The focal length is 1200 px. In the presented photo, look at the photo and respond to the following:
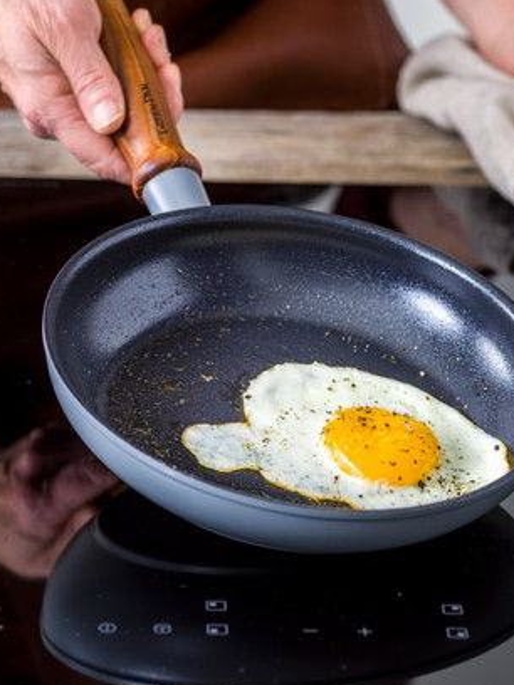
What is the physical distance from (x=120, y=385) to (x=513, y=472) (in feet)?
0.98

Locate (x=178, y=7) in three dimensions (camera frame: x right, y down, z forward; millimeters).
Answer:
(-97, -415, 1471)

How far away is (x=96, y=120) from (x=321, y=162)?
39 centimetres

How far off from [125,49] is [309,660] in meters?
0.53

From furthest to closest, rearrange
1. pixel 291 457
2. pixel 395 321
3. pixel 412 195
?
pixel 412 195 > pixel 395 321 > pixel 291 457

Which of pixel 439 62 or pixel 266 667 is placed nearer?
pixel 266 667

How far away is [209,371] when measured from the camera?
2.85ft

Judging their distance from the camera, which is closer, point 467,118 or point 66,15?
point 66,15

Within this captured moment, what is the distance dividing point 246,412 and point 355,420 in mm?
79

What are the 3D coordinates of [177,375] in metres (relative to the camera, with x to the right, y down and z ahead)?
(-0.06, 0.02, 0.86)

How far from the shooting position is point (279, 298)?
0.95m

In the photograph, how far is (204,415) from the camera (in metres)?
0.82

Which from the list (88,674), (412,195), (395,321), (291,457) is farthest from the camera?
(412,195)

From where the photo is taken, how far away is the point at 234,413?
2.70 feet

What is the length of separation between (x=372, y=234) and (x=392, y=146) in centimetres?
39

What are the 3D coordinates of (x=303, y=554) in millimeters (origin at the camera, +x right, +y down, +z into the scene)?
(27, 126, 728)

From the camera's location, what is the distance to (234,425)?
811 millimetres

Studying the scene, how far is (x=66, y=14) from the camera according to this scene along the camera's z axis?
0.94 meters

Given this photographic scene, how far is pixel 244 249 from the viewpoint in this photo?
0.95 metres

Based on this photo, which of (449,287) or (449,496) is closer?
(449,496)

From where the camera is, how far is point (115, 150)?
3.15 ft

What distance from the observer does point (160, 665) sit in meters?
0.65

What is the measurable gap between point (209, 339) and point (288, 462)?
16 cm
